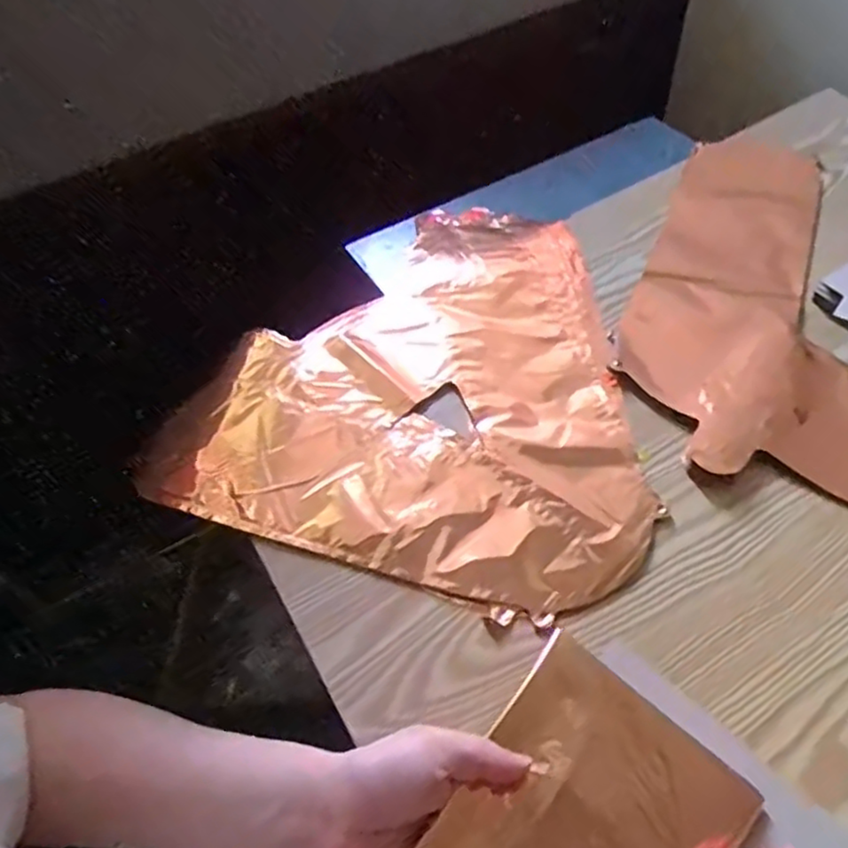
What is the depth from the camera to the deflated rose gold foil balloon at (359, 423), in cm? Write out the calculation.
Edges: (134, 478), (646, 478)
Actual size across the view ≈ 41.2 cm
Size in the image = 646 - 134 = 512 px
Focal length ≈ 690 px
Depth = focal length * actual size / size in the image = 690 * 41.2 / 512 = 55.5 cm
